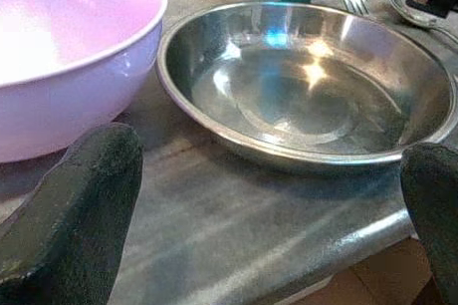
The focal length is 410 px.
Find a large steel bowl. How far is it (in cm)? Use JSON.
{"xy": [307, 88], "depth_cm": 24.0}
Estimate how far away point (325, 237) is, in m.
0.166
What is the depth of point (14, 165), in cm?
17.7
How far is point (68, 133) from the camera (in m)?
0.158
